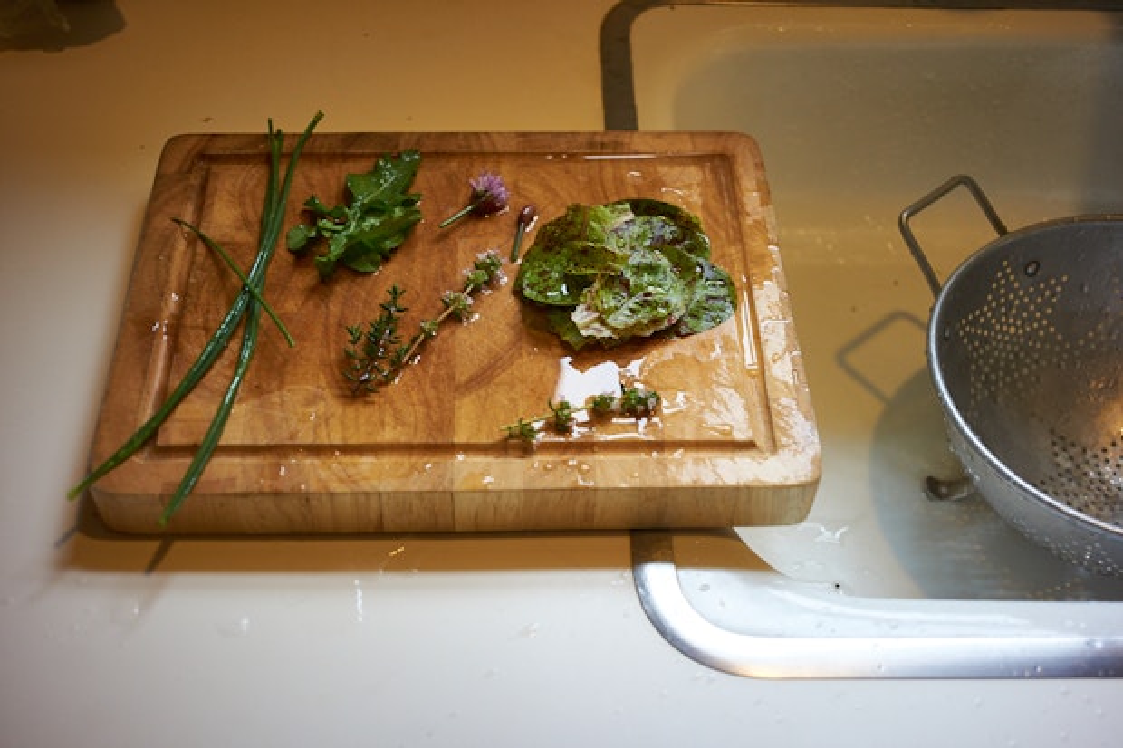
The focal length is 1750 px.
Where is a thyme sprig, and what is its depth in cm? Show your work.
Position in the image: (591, 406)
Opposite edges: (500, 430), (660, 397)
Span in the image = √((660 - 500)² + (430 - 397)²) = 163 px
Actual span ≈ 9.1 cm
Distance = focal length · actual span / span in the image = 1750 · 9.1 / 163 = 97.7 cm
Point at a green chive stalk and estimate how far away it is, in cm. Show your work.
Position in the image: (220, 334)
Opposite edges: (162, 522), (321, 113)
Span in the image = √((321 - 162)² + (522 - 113)²) = 439 px
Actual span ≈ 25.5 cm
Distance = focal length · actual span / span in the image = 1750 · 25.5 / 439 = 101.7 cm
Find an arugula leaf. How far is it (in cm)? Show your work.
Position in the image: (363, 218)
Opposite edges: (314, 259), (419, 165)
Span in the image = √((419 - 314)² + (259 - 165)²) = 141 px
Actual span ≈ 8.5 cm
Distance = focal length · actual span / span in the image = 1750 · 8.5 / 141 = 105.5 cm
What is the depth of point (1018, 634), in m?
0.975
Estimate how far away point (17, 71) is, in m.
1.192
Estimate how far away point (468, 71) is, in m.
1.240
